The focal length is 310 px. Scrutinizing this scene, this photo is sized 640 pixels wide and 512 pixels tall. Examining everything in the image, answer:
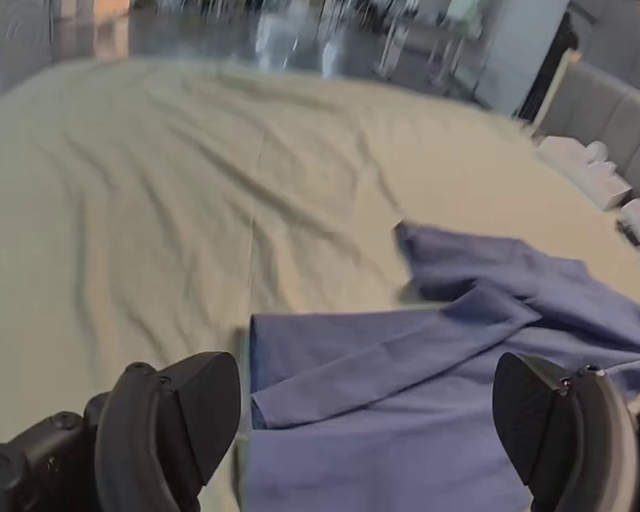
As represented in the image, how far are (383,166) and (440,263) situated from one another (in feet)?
0.746

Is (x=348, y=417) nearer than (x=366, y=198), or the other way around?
(x=348, y=417)

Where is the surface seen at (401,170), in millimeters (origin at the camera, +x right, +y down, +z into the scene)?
(139, -146, 510)

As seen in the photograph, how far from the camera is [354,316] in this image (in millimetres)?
290

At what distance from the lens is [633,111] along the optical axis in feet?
1.829

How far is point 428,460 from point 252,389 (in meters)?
0.146

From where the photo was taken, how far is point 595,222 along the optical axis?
54.6 centimetres

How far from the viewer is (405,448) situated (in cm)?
20.8

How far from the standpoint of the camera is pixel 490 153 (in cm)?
67.6

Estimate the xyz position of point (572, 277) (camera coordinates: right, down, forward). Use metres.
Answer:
(0.376, 0.046, 0.367)

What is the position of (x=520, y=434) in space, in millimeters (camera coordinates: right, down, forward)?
(57, 57, 72)

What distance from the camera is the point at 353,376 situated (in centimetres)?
24.8

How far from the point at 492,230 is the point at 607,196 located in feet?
1.676

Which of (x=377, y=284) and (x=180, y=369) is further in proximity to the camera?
(x=377, y=284)

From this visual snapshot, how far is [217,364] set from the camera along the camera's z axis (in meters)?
0.099

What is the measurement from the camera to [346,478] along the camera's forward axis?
0.612 ft

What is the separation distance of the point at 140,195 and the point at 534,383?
1.377ft

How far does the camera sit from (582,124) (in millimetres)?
781

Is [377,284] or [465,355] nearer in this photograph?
[465,355]

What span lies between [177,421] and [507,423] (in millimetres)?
98

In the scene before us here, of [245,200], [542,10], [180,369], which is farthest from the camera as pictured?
[542,10]

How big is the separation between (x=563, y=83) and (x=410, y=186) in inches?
41.13

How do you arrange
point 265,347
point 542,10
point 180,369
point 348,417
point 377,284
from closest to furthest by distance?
1. point 180,369
2. point 348,417
3. point 265,347
4. point 377,284
5. point 542,10
